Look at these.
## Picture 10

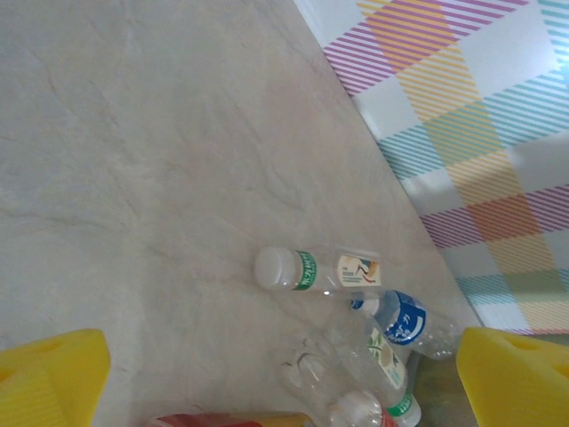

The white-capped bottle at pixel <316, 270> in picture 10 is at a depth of 34.2 cm.
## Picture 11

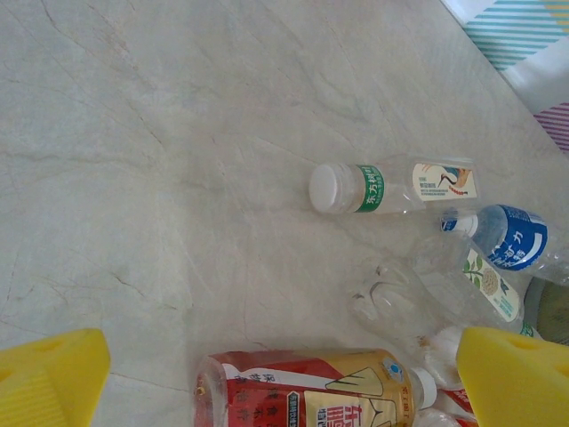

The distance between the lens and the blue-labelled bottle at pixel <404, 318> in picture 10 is 42.8 cm.
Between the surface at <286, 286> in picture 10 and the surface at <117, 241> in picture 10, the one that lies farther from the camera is the surface at <286, 286> in picture 10.
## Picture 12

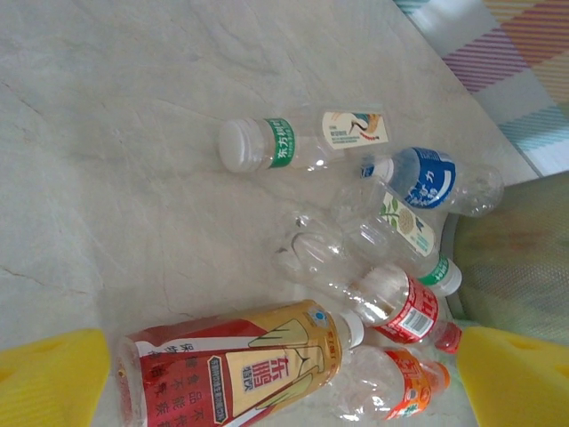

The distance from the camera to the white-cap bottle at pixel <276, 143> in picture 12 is 26.4 cm.
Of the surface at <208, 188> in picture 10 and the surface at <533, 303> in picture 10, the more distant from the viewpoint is the surface at <533, 303> in picture 10.
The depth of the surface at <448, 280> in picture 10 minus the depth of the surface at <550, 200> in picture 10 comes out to 14.8 cm.
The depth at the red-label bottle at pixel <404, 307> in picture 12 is 29.9 cm.
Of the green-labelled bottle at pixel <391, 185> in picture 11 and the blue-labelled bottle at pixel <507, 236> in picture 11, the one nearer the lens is the green-labelled bottle.
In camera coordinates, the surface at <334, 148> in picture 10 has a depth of 49.7 cm.
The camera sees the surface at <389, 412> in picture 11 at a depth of 22.5 cm.
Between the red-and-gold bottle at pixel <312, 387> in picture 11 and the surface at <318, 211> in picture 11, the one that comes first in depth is the red-and-gold bottle at pixel <312, 387> in picture 11.
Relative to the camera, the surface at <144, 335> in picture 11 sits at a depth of 22.9 cm.
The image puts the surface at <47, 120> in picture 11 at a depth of 22.6 cm.
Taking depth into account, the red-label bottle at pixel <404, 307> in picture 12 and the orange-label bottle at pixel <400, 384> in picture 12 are 6.2 cm apart.
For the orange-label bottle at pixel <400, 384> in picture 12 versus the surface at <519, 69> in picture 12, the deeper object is the surface at <519, 69> in picture 12.
